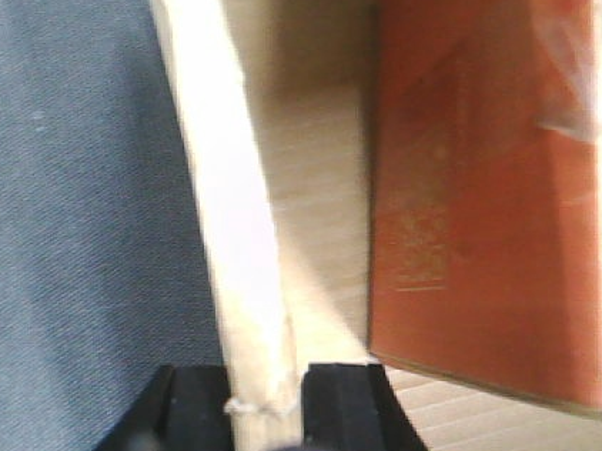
Question: The surface at <184, 271> and the orange-red carton at <487, 159>: distance? Measure in millimeters. No need to be exact. Spell it out.
Answer: One hundred forty-eight millimetres

Question: Looking at this photo, is the surface at <104, 171> farther from the camera than the orange-red carton at <487, 159>?
Answer: Yes

Question: between the surface at <471, 366> and the surface at <471, 404> which is further from camera
Answer: The surface at <471, 404>

Question: What's the distance from my viewpoint to the surface at <56, 40>? Measure in millimeters. No need to be exact. Spell it out.
Answer: Two hundred eighty-seven millimetres

Question: Compute the depth of the surface at <558, 217> in camera coordinates. Measure in millimeters. No need to be exact. Spell it out.
Answer: One hundred thirty-nine millimetres

Question: What's the range from the camera to the surface at <184, 271>? Measure in millimeters. No need to be exact. Spell it out.
Answer: Two hundred eighty-two millimetres

